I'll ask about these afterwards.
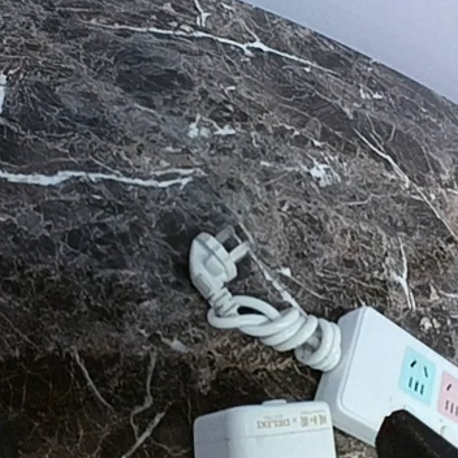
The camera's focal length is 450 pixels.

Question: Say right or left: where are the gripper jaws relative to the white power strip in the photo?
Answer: left

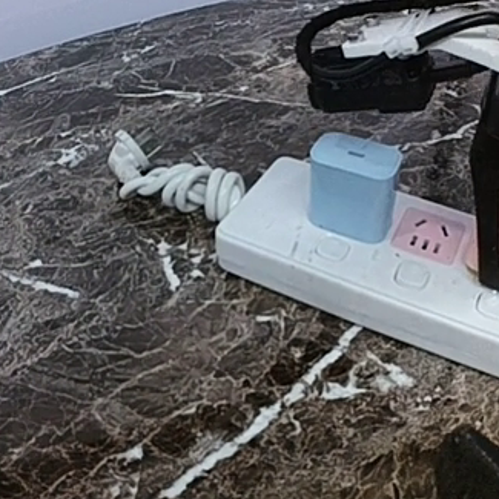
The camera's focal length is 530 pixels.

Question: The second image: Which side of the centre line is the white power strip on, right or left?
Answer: right

